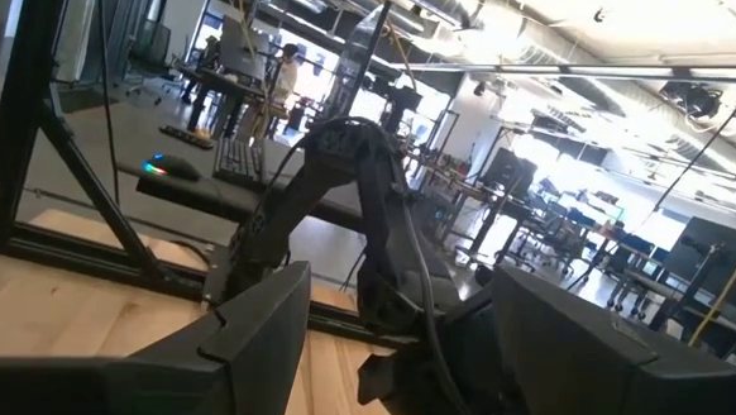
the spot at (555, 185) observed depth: 530cm
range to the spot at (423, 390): 26cm
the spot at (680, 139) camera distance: 500cm
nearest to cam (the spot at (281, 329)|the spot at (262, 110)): the spot at (281, 329)
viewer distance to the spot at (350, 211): 111cm
